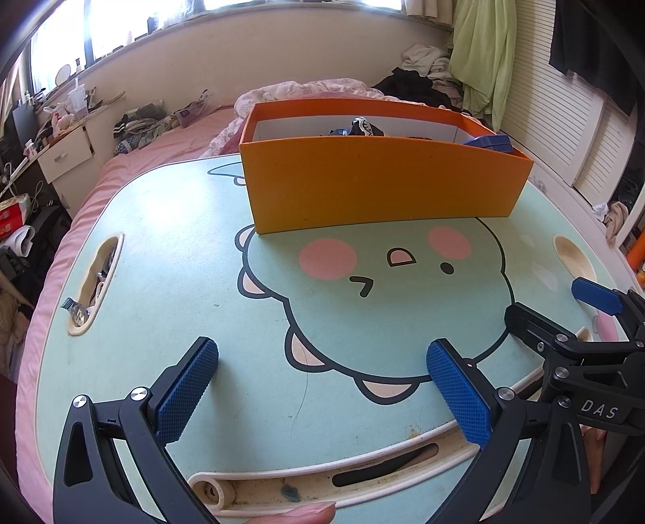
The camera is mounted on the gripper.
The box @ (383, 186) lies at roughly 14.9 centimeters from the camera.
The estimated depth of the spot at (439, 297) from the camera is 13.4 centimeters.
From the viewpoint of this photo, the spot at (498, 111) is 70.1 centimeters away.
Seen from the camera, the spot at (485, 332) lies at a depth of 11.7 centimeters.
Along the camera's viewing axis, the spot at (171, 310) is 12.7 centimeters out.
